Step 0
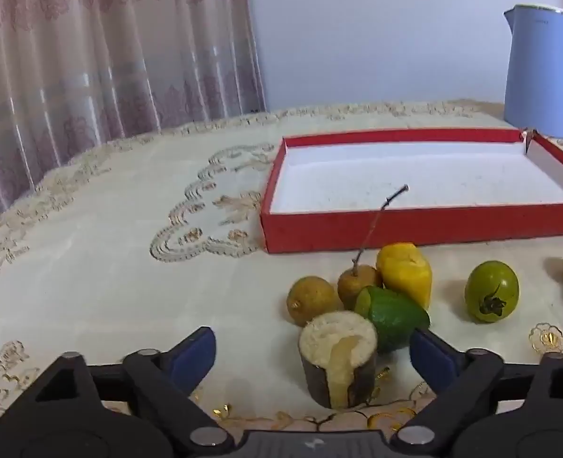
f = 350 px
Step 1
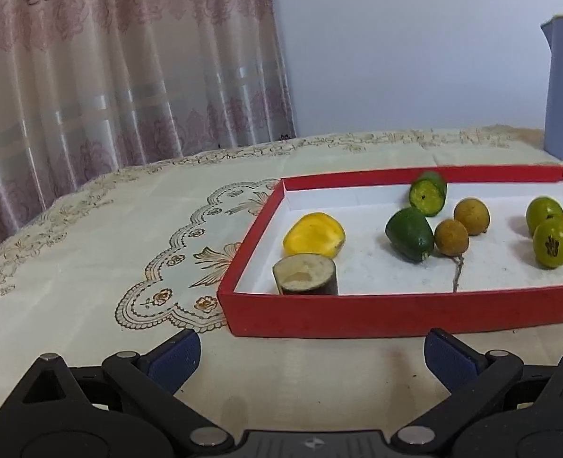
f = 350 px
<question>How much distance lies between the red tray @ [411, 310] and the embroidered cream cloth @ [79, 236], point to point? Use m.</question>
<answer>0.415</answer>
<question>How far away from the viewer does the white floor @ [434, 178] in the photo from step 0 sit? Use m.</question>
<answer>0.338</answer>
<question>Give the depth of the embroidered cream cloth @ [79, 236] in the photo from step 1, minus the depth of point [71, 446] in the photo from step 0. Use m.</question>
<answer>0.364</answer>
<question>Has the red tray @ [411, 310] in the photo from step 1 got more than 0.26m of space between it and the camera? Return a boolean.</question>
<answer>false</answer>
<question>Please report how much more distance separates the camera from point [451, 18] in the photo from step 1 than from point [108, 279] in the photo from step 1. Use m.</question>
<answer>0.628</answer>
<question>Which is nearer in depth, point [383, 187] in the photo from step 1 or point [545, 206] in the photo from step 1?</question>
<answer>point [545, 206] in the photo from step 1</answer>
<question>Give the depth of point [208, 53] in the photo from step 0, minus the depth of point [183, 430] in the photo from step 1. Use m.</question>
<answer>1.114</answer>
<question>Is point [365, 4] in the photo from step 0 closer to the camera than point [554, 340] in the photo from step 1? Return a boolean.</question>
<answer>false</answer>
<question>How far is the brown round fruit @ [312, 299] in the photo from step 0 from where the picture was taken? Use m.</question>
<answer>0.183</answer>
